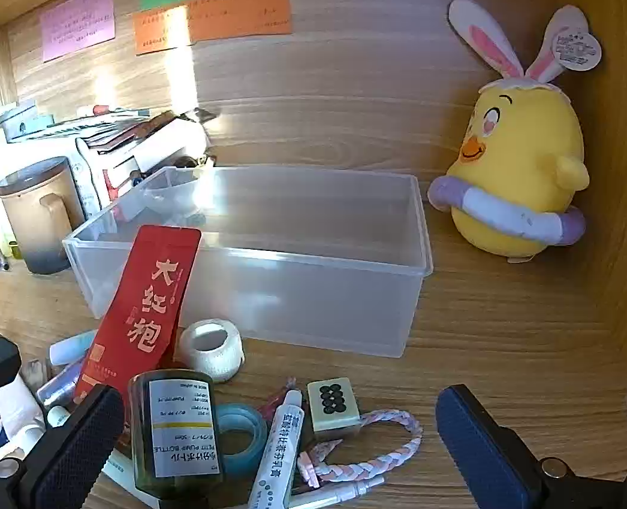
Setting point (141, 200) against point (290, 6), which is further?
point (290, 6)

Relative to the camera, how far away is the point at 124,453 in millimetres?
164

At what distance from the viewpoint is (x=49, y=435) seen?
0.212ft

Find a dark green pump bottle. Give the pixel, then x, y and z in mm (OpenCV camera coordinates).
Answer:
(175, 439), at (-55, 75, 129)

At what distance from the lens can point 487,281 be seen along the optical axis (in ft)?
1.026

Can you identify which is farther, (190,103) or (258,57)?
(190,103)

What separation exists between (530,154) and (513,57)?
133 mm

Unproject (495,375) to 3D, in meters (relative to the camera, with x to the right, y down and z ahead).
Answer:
(0.125, 0.079, 0.220)

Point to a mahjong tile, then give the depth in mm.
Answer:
(332, 402), 187 mm

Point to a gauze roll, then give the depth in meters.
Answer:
(211,350), 0.233 meters

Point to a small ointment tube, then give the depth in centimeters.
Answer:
[277, 463], 15.2 centimeters

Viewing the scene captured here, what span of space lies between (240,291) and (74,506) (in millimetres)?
178

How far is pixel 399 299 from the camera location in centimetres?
21.2

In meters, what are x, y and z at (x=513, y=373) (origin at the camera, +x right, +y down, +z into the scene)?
(0.140, 0.078, 0.220)

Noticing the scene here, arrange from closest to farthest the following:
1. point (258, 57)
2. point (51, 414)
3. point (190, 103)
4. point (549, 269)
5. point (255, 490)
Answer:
point (255, 490)
point (51, 414)
point (549, 269)
point (258, 57)
point (190, 103)

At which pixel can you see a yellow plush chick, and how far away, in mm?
[517, 170], 274 mm

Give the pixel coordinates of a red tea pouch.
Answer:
(142,314)

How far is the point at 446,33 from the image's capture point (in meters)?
0.352

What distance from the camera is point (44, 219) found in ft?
0.998

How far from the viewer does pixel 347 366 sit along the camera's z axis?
0.235 metres

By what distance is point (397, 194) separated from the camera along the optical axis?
33.8 centimetres

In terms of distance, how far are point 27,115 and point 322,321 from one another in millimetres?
550

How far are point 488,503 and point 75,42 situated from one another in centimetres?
62.6
